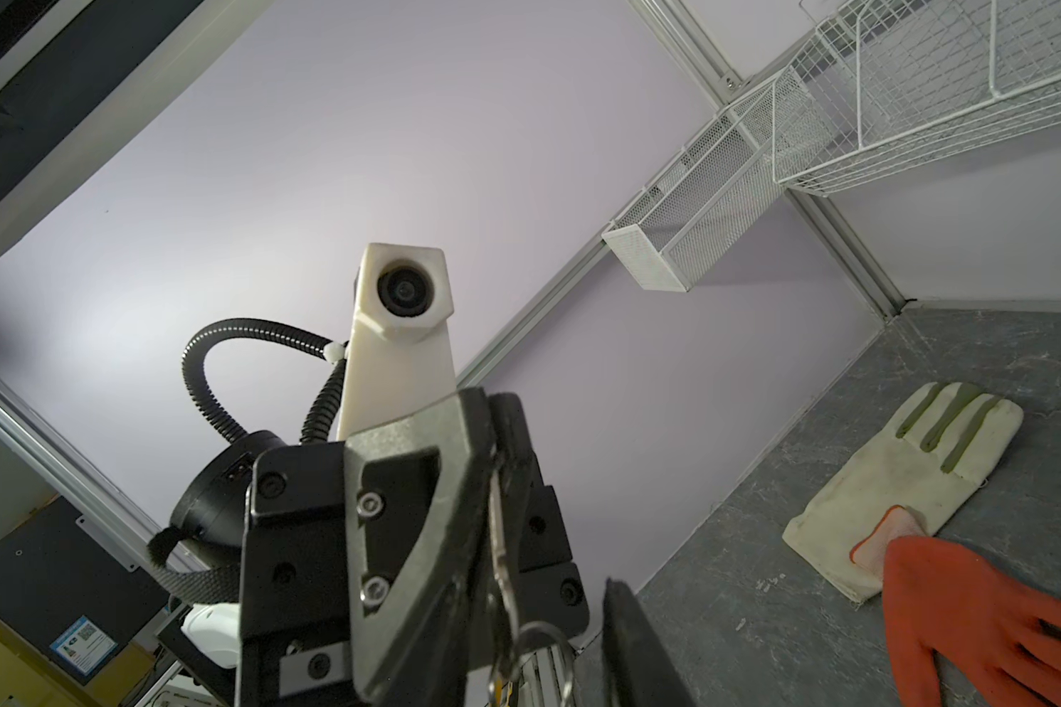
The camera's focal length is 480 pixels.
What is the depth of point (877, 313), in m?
0.772
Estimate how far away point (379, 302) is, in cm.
18.0
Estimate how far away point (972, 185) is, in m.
0.547
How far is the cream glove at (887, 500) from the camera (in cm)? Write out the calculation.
Real size ≈ 24.4 cm
Opposite edges: (820, 572), (988, 394)
Size in pixels = √((988 − 820)² + (572 − 394)²) = 245 px
Depth = focal length × real size / size in pixels = 480 × 24.4 / 245 = 47.8 cm
